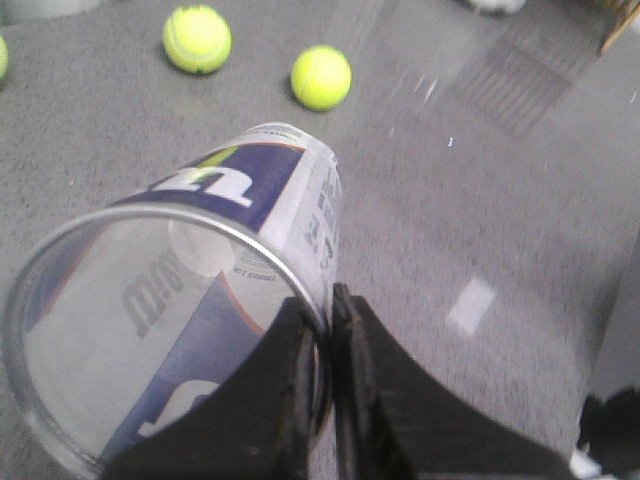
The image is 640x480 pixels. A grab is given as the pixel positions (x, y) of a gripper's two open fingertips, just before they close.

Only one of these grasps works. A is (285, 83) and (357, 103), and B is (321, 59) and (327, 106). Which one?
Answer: B

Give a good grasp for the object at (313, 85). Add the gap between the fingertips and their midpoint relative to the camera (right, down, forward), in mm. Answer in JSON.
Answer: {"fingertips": [[281, 69], [358, 88]], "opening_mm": 90, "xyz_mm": [0, -152, 540]}

